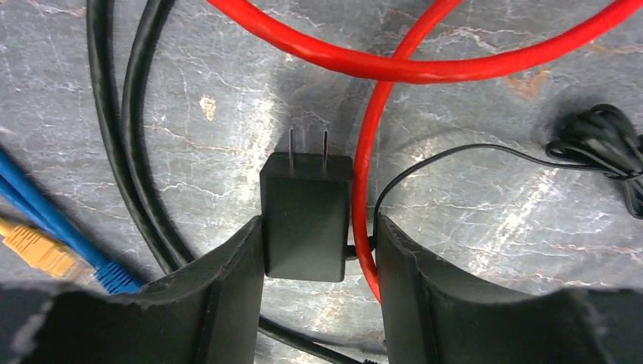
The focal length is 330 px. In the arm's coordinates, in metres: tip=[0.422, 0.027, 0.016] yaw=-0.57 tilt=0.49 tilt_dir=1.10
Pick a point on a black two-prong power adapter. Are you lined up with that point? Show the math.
Black two-prong power adapter: pixel (307, 216)
Going straight down, the gripper lands at: (322, 223)
Offset right in the picture ≈ -0.004 m
Offset up in the picture ≈ 0.016 m
Picture right, in the arm's axes = (cos(yaw), sin(yaw)) = (cos(-0.57), sin(-0.57)) = (0.842, -0.540)
Picture up, in the arm's axes = (-sin(yaw), cos(yaw)) = (0.540, 0.842)
Move = offset right × picture right + offset up × picture up = -0.004 × (0.842, -0.540) + 0.016 × (0.540, 0.842) = (0.005, 0.016) m
Target = tip + move = (0.422, 0.027) + (0.005, 0.016) = (0.427, 0.043) m
Distance to move = √(0.005² + 0.016²) = 0.017 m
Lined up (within 0.02 m)? 0.017 < 0.02, so yes
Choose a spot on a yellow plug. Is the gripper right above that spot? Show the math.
Yellow plug: pixel (34, 250)
Going straight down, the gripper lands at: (322, 223)
Offset right in the picture ≈ -0.139 m
Offset up in the picture ≈ -0.017 m
Picture right, in the arm's axes = (cos(yaw), sin(yaw)) = (cos(-0.57), sin(-0.57)) = (0.842, -0.540)
Picture up, in the arm's axes = (-sin(yaw), cos(yaw)) = (0.540, 0.842)
Move = offset right × picture right + offset up × picture up = -0.139 × (0.842, -0.540) + (-0.017) × (0.540, 0.842) = (-0.126, 0.061) m
Target = tip + move = (0.422, 0.027) + (-0.126, 0.061) = (0.296, 0.088) m
Distance to move = √((-0.126)² + 0.061²) = 0.140 m
Lined up (within 0.02 m)? 0.140 ≥ 0.02, so no
